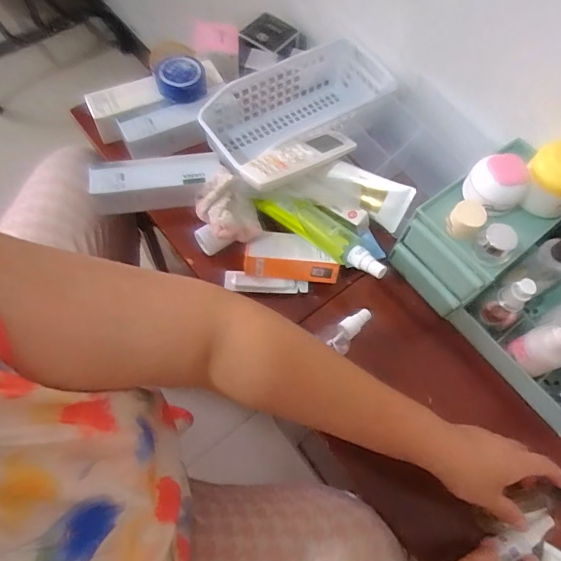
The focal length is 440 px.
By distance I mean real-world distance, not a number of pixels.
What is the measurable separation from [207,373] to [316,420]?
0.107 metres

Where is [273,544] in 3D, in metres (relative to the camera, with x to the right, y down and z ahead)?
(-0.007, 0.256, 0.431)

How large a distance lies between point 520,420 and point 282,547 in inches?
12.70

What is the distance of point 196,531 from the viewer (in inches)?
18.10

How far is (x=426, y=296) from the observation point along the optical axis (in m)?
0.541

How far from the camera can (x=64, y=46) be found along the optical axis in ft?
3.998

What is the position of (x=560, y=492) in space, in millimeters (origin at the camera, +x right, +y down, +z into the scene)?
(283, 215, 449)

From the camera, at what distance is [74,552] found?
0.265 metres

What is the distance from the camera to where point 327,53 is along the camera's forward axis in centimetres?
62.6

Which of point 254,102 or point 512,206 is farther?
point 254,102

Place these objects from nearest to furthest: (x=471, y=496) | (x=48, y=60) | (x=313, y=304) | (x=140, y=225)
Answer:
(x=471, y=496) < (x=313, y=304) < (x=140, y=225) < (x=48, y=60)

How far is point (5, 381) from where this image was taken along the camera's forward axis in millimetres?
230

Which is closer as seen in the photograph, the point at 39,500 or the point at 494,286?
the point at 39,500

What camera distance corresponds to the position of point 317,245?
1.759 ft

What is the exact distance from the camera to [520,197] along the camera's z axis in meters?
0.453

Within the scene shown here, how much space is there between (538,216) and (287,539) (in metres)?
0.423

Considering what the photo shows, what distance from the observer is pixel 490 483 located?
1.287ft

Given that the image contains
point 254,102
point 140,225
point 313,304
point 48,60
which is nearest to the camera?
point 313,304

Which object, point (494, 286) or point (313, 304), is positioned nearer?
point (494, 286)

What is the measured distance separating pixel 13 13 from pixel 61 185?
1.129 m

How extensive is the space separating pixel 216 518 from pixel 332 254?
31.4 cm

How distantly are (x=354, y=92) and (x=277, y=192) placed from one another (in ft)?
0.824

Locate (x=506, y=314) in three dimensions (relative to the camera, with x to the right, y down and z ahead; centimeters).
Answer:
(24.5, 3.7, 48.2)
